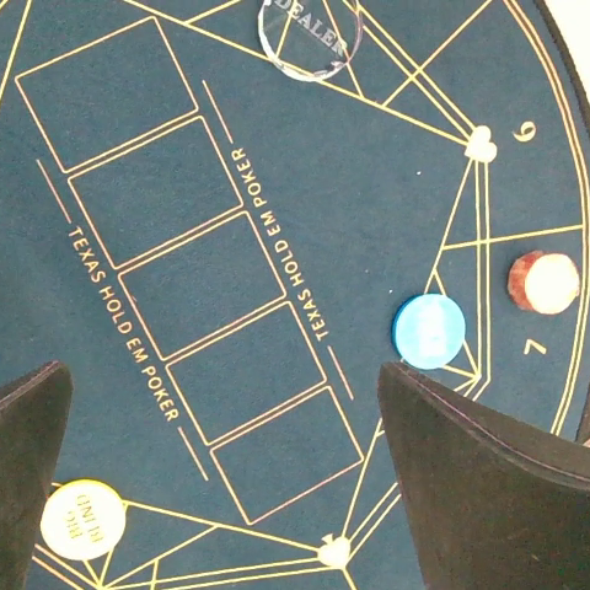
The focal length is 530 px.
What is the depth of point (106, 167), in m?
0.312
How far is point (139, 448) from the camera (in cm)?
33.2
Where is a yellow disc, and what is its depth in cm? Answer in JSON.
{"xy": [85, 513], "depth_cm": 32.4}
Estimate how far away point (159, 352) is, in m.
0.328
